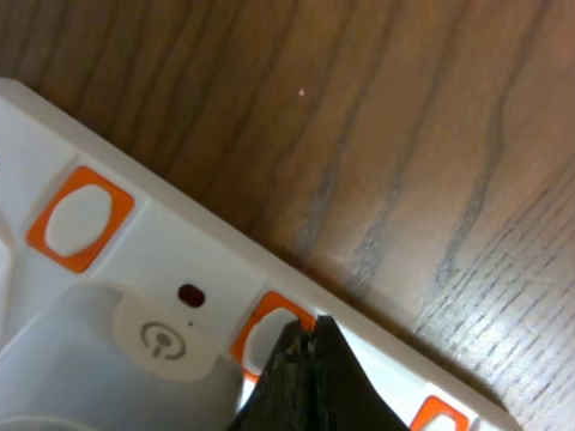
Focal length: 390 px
1. How far does the camera sit from the spot at [17, 217] in mm? Just the number.
89
2. How far does the camera sit from the spot at [44, 390] in mm? Just the number.
65
3. How far does the camera sit from the spot at [143, 68] in mm? Just the number.
108
